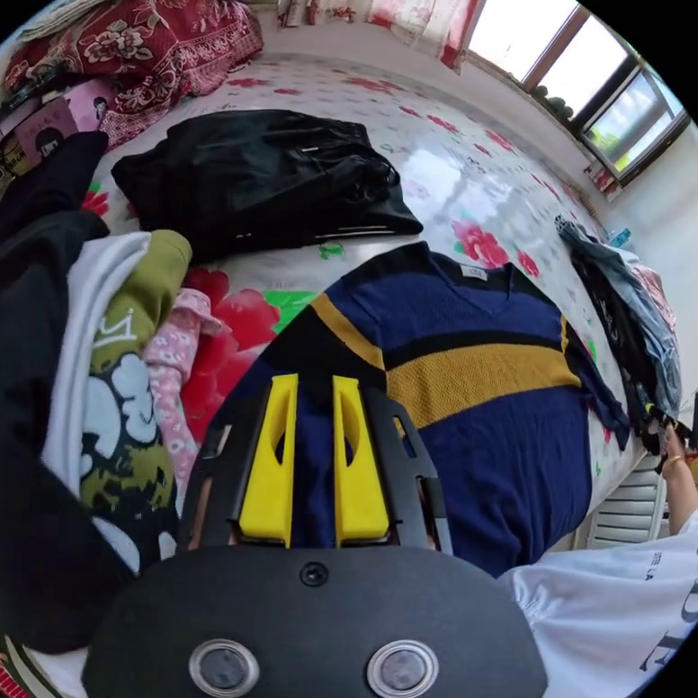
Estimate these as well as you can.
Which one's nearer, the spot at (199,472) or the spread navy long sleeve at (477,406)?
spot at (199,472)
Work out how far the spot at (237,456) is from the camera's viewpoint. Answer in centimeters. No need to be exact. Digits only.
7
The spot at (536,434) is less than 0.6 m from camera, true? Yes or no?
Yes.
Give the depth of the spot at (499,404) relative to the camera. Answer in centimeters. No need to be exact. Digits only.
31
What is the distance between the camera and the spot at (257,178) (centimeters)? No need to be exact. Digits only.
23
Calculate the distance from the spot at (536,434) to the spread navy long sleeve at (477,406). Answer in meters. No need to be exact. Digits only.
0.13
